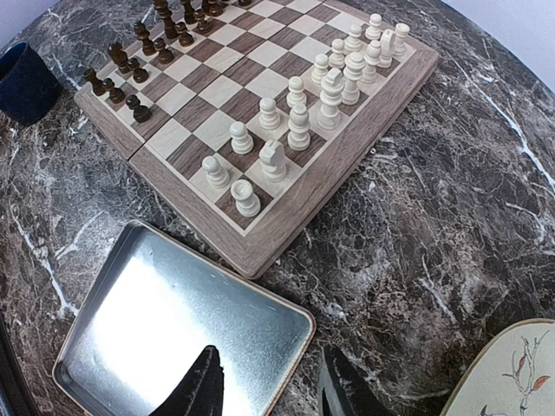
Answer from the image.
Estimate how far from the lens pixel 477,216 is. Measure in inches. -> about 8.4 inches
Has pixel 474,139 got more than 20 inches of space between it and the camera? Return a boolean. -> false
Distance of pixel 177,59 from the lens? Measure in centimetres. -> about 26.8 centimetres
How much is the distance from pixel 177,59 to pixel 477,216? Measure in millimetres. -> about 320 millimetres
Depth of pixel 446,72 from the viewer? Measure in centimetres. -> about 26.6 centimetres
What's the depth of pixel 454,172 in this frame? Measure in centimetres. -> about 22.8 centimetres
